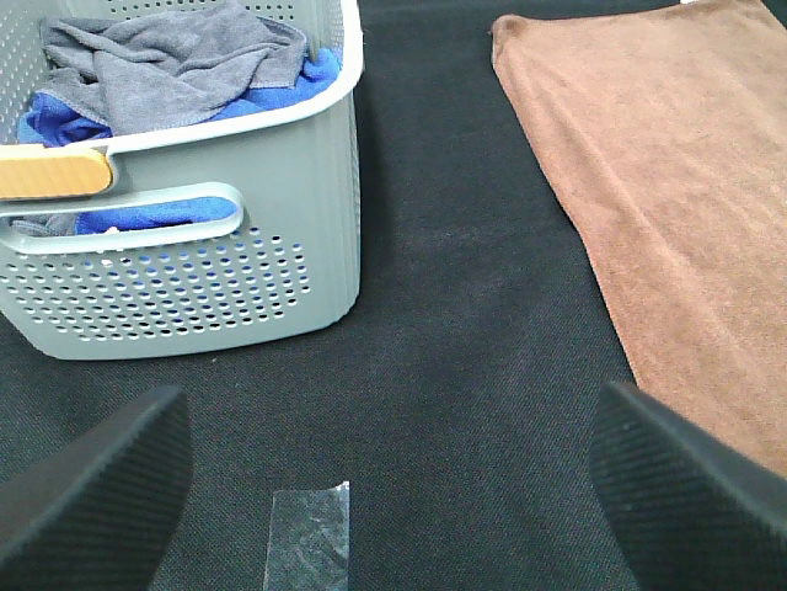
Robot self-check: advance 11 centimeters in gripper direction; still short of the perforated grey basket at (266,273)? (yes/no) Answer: yes
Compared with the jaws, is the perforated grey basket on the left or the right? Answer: left
